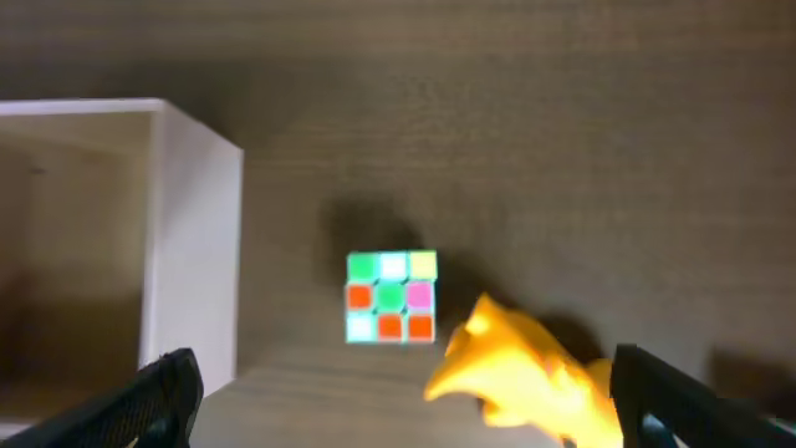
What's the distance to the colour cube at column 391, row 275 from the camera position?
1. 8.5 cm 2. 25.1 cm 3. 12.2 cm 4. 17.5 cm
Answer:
2
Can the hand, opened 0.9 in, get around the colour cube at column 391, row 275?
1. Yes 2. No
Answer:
2
